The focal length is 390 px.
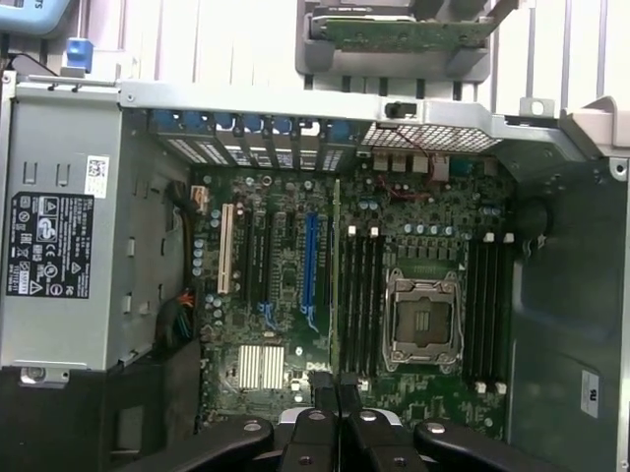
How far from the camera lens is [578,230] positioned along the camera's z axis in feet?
0.993

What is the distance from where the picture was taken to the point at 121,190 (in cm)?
24.7

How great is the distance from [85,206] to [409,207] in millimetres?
285

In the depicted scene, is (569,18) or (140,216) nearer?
(140,216)

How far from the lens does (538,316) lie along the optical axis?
35.4 cm

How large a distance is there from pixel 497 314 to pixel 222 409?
292mm

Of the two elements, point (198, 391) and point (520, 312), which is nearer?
point (198, 391)

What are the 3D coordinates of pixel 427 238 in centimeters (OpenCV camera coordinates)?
(11.5, -0.2, 39.3)

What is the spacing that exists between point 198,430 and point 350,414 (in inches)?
13.08

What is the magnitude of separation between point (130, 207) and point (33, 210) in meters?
0.055

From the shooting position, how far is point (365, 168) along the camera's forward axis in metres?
0.391

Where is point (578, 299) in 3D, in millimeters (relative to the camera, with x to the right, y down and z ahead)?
(207, 46, 301)

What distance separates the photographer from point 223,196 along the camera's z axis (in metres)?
0.388

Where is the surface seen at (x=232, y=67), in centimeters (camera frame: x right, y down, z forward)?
(-8.6, -18.2, 40.6)

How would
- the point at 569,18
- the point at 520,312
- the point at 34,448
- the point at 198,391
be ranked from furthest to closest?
the point at 569,18
the point at 520,312
the point at 198,391
the point at 34,448

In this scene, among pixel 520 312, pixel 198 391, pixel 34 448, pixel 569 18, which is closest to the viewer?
pixel 34 448

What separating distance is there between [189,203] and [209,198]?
54mm

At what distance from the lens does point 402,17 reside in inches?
13.11

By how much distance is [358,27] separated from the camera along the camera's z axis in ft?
1.131

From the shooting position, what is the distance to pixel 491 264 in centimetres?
39.2

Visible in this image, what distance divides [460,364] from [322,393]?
0.315m

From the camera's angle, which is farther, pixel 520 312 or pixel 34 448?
pixel 520 312

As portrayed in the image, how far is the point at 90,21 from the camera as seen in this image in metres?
0.402
